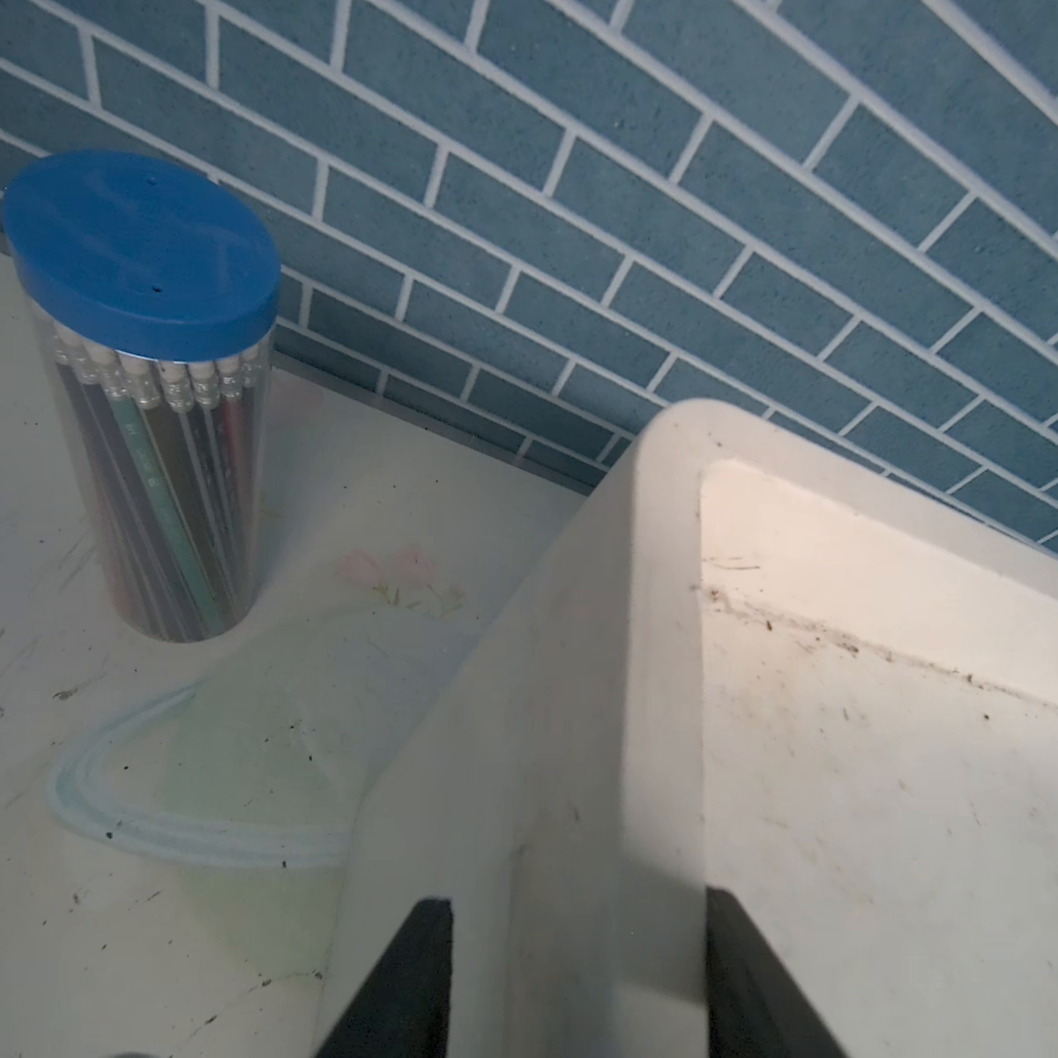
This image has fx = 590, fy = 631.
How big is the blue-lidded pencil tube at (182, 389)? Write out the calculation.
Physical span: about 19.8 cm
Opposite edges: (115, 152), (246, 611)
Span in pixels = sqrt((246 - 115)^2 + (611 - 152)^2) = 477 px
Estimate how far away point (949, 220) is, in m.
0.34
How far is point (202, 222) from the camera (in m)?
0.19
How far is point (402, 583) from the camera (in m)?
0.39
